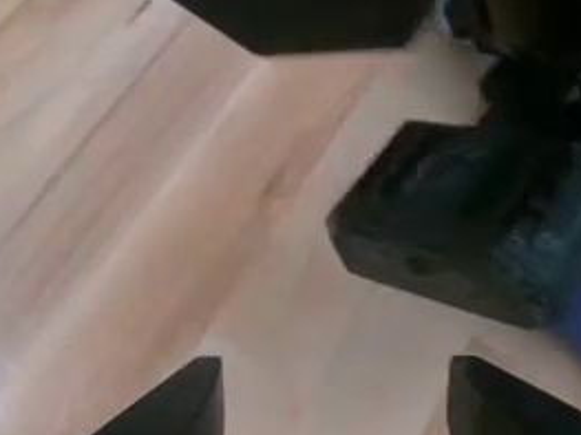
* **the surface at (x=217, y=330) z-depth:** 25.7 centimetres
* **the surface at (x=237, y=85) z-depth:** 29.7 centimetres
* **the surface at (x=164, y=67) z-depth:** 29.1 centimetres
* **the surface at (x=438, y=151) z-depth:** 15.5 centimetres
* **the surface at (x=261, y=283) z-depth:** 26.8 centimetres
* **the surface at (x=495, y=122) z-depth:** 15.7 centimetres
